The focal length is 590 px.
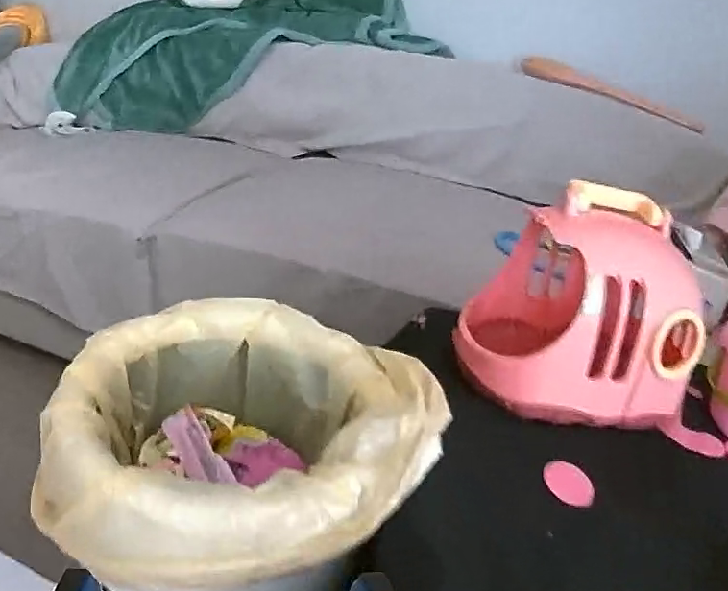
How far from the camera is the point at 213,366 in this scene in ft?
1.517

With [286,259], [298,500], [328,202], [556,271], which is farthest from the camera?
[328,202]

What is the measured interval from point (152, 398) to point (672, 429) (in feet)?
1.453

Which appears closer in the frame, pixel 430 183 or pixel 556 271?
pixel 556 271

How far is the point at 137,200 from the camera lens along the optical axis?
3.430ft

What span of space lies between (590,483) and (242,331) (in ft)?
0.948

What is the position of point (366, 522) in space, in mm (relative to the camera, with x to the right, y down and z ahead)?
(4, 126, 316)

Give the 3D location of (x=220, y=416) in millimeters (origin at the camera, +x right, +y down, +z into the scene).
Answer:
(-119, 101, 474)

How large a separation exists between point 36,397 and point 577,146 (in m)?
1.312

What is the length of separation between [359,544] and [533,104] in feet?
3.902

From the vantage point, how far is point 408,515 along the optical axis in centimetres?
33.5

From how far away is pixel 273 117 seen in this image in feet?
4.736

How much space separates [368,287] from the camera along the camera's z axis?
0.827 m

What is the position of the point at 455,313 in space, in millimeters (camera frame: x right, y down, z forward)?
(94, 16, 601)

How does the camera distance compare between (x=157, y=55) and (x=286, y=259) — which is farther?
(x=157, y=55)

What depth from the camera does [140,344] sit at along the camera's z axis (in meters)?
0.421

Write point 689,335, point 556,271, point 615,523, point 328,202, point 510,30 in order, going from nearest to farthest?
1. point 615,523
2. point 689,335
3. point 556,271
4. point 328,202
5. point 510,30

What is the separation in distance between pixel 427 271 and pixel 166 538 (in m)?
0.634

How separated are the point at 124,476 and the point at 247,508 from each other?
0.230ft

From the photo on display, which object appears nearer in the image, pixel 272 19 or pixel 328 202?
pixel 328 202

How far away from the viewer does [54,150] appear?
128.8 cm

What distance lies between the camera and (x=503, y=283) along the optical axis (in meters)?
0.539

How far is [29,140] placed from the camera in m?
1.379
